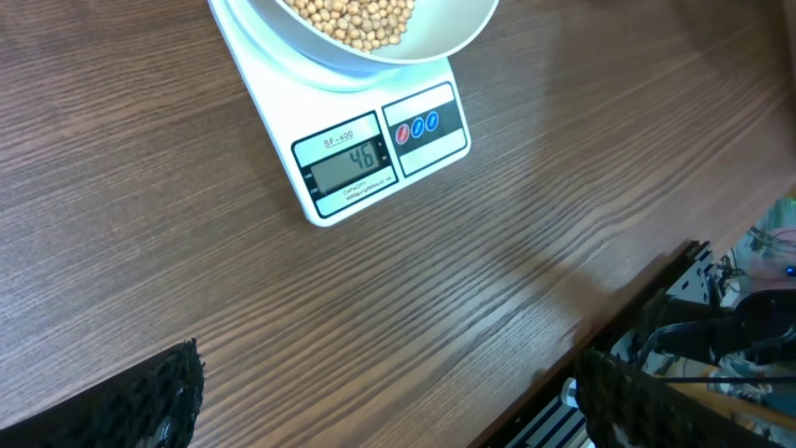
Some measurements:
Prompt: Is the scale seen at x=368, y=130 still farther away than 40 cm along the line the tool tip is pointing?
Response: no

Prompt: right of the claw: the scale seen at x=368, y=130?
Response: no

